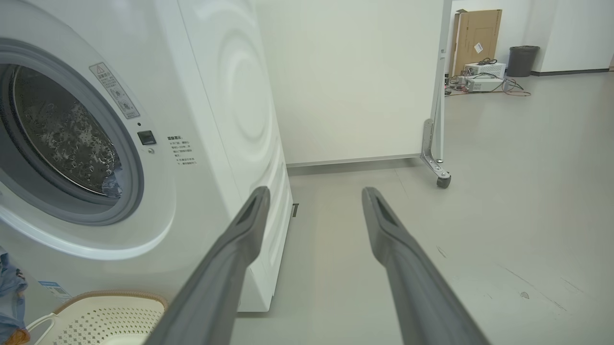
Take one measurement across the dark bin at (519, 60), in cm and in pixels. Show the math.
True size ≈ 31.4 cm
Edges: (509, 59), (533, 62)
Size in pixels = √((533 − 509)² + (62 − 59)²) = 24 px
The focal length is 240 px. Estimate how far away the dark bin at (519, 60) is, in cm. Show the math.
Depth = focal length × true size ÷ size in pixels = 240 × 31.4 ÷ 24 = 314.0 cm
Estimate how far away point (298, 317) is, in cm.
59.1
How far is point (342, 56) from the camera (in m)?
0.923
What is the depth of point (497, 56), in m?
3.054
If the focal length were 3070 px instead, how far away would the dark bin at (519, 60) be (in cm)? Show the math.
Depth = focal length × true size ÷ size in pixels = 3070 × 31.4 ÷ 24 = 4016.6 cm
